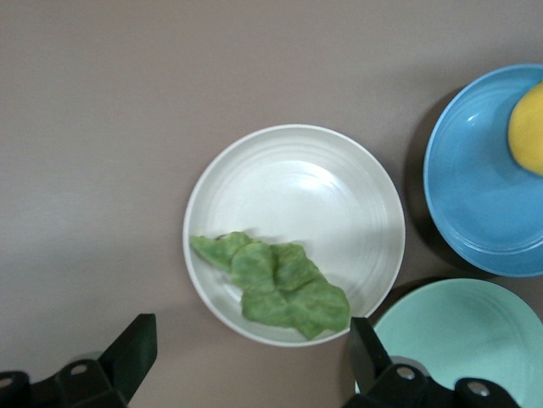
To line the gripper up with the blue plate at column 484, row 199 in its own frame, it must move 5.6cm up.
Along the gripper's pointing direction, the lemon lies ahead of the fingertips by 14.6cm.
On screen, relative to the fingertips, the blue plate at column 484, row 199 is higher.
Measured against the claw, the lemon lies right.
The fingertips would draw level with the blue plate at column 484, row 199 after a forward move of 16.6cm.
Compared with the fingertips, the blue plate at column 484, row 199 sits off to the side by 21.9cm right.
